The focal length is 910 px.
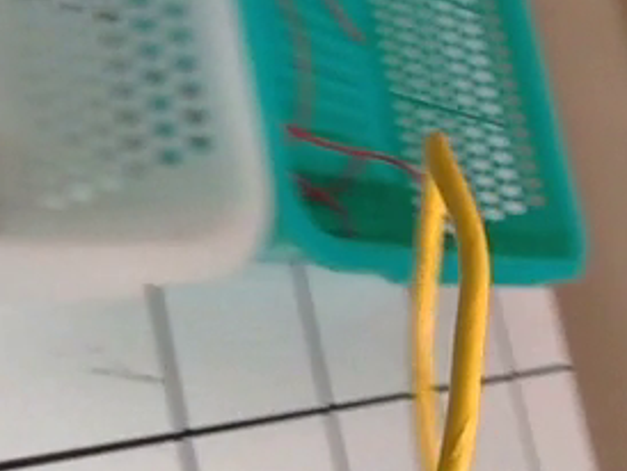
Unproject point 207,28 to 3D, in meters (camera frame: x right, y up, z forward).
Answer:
(-0.038, 0.074, 0.337)

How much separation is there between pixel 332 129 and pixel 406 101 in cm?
6.6

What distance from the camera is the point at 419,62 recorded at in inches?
22.94

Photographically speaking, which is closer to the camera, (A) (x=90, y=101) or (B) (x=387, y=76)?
(A) (x=90, y=101)

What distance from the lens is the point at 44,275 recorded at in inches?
9.87

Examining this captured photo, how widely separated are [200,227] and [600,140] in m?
0.543

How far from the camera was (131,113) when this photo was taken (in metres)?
0.350

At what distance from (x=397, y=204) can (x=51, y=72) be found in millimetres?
251

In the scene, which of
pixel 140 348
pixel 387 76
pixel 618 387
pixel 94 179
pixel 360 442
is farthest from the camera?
pixel 618 387

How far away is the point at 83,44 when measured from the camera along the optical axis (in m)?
0.366

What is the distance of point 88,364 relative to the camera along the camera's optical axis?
374 mm

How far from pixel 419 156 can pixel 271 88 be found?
0.806 ft

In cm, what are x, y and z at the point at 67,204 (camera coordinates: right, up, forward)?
(-9.4, 1.1, 36.0)

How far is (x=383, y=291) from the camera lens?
1.775ft

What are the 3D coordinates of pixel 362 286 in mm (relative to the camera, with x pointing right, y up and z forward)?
(29, -30, 527)

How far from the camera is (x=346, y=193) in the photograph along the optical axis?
21.01 inches

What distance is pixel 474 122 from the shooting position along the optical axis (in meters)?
0.560

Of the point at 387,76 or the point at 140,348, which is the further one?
the point at 387,76

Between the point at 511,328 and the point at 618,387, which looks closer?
the point at 511,328

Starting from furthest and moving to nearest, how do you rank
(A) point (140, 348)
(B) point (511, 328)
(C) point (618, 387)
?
(C) point (618, 387) > (B) point (511, 328) > (A) point (140, 348)

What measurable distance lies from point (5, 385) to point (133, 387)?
5.8 centimetres

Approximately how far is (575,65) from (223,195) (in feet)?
1.799

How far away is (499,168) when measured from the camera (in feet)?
1.796
